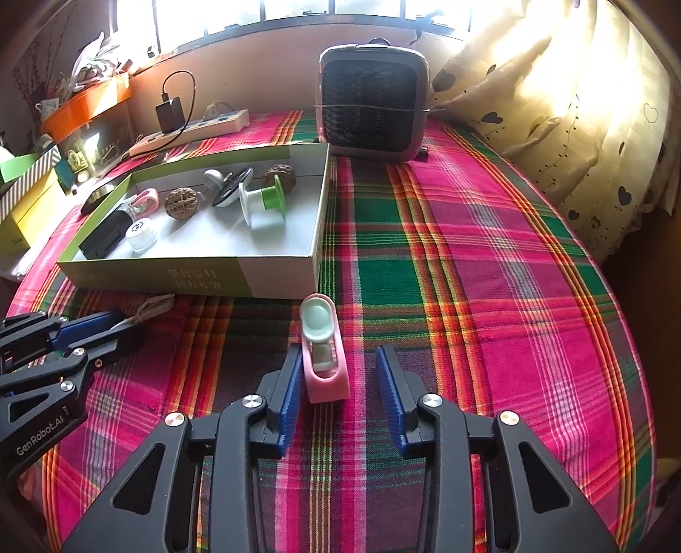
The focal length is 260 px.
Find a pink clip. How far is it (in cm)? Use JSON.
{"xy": [324, 365], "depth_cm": 10.6}
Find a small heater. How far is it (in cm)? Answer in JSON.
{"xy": [372, 91], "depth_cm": 20.0}
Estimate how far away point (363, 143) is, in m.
0.24
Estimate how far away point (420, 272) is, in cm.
16.4
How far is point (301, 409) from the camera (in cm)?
11.2
